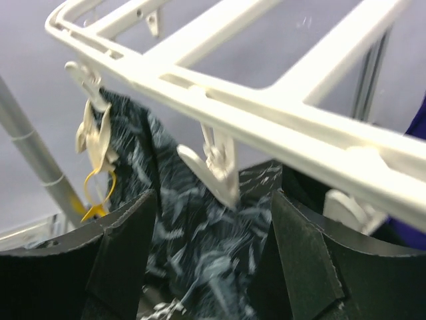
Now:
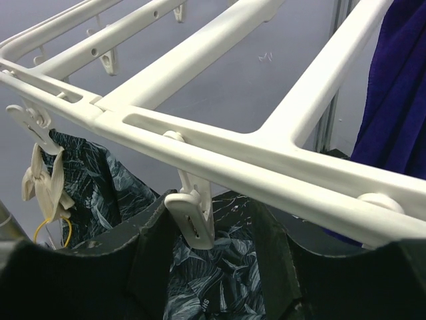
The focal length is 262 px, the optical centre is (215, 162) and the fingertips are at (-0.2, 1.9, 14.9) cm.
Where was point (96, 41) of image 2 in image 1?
[141, 2]
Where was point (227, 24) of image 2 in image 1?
out of view
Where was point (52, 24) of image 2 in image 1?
out of view
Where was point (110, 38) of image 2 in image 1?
[156, 0]
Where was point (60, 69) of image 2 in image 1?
[109, 29]
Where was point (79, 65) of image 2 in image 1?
[125, 26]
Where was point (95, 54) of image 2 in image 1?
[140, 15]
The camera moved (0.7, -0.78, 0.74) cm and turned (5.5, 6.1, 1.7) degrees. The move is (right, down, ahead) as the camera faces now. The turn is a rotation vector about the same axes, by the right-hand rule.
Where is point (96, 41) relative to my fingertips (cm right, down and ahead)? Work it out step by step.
Match in image 1: (141, 2)
Lens distortion: small, but there's too little parallax to triangulate reliably
Estimated depth ~ 19.9 cm
Right of the camera ~ -9.2 cm
Down from the camera ~ -9.3 cm
From the fingertips = (right, down, depth) - fingertips = (-9.2, -9.3, 19.9) - (-0.2, 1.9, 14.9) = (-9.0, -11.2, 5.0) cm
Between the fingers? no
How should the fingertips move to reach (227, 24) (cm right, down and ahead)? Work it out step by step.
Match in image 1: out of view, so can't triangulate
Estimated depth ~ 17.5 cm
Right of the camera = (x - centre x) * depth / focal length = (227 - 215) * 17.5 / 262 = 0.8 cm
Down from the camera = (y - centre y) * depth / focal length = (24 - 162) * 17.5 / 262 = -9.2 cm
From the fingertips = (right, down, depth) - fingertips = (0.8, -9.2, 17.5) - (-0.2, 1.9, 14.9) = (1.0, -11.1, 2.6) cm
Between the fingers? no
